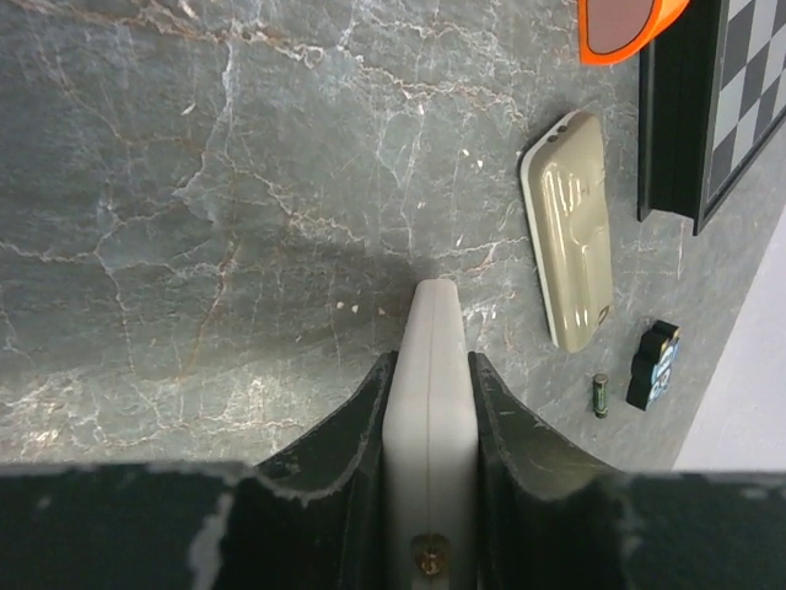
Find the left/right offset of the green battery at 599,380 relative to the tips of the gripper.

right by 12.0 centimetres

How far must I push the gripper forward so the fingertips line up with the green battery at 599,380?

11.9 centimetres

